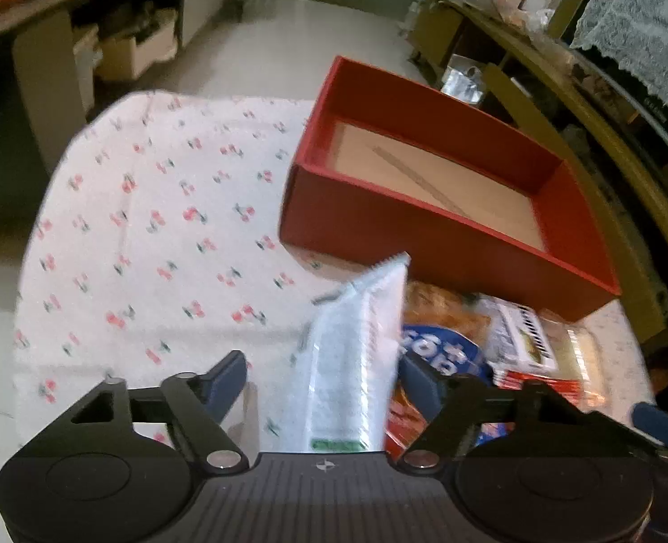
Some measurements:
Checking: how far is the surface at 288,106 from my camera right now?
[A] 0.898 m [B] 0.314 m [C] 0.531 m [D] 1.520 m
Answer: B
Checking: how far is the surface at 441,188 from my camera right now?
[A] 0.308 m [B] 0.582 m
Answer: A
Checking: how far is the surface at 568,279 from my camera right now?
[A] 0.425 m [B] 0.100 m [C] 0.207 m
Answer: C
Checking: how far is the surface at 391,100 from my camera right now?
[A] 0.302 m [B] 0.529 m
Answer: A
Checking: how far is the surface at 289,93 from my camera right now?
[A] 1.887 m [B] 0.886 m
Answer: B
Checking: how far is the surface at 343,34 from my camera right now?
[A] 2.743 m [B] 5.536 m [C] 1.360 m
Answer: C
